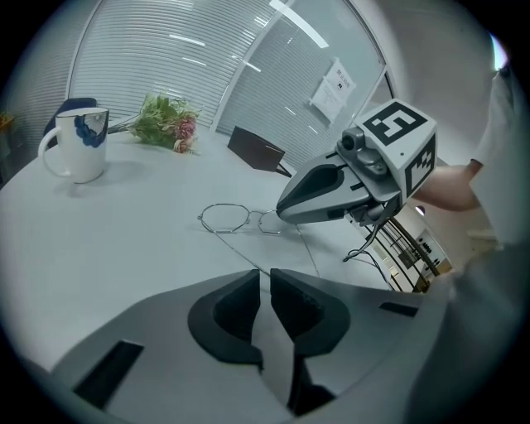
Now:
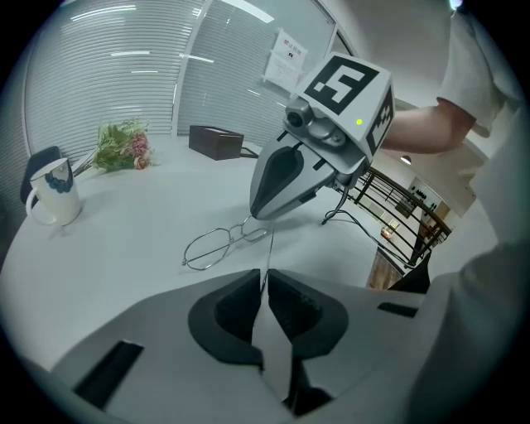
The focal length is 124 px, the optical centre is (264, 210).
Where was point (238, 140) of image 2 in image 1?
[279, 155]
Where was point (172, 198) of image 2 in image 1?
[212, 195]
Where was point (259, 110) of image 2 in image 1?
[298, 131]
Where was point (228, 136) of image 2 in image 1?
[271, 148]
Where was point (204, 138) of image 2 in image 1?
[247, 143]
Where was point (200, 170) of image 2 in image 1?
[239, 173]
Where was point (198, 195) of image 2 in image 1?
[238, 201]
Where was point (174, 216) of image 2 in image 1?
[213, 217]
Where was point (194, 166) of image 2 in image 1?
[233, 168]
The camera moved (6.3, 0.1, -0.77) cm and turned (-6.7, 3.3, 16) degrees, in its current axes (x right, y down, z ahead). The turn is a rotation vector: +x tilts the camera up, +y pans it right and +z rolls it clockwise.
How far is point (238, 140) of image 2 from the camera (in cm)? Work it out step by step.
Same point in image 1: (279, 155)
Lens distortion: too large to triangulate
Depth ≈ 44.1 cm
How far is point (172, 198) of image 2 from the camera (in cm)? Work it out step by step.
Same point in image 1: (212, 195)
Lens distortion: too large to triangulate
Depth ≈ 19.7 cm
